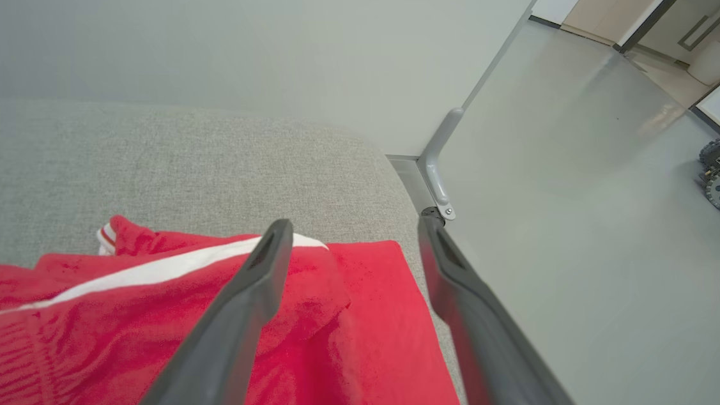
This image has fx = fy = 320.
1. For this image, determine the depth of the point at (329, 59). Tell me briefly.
From the lens, the point at (329, 59) is about 56.6 cm away.
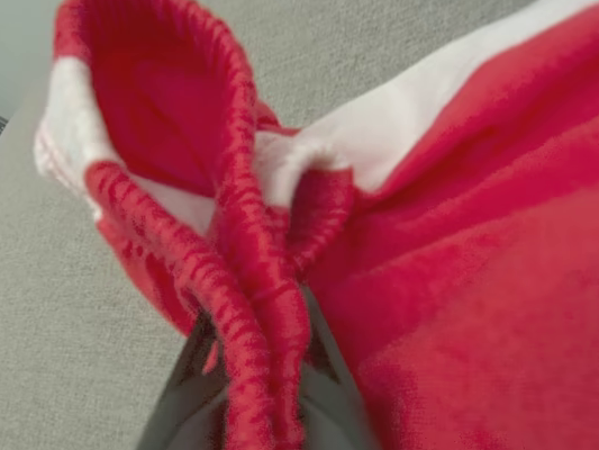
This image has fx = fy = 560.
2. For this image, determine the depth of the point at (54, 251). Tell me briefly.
From the lens, the point at (54, 251) is about 32.5 cm away.
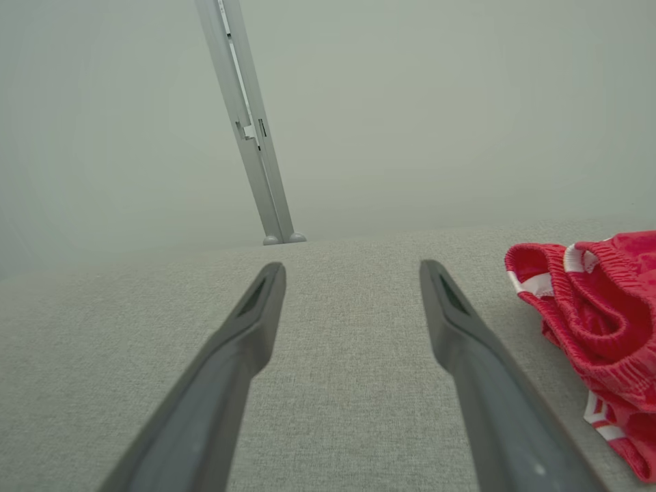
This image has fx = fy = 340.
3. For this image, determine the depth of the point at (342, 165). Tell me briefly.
From the lens, the point at (342, 165) is about 70.5 cm away.
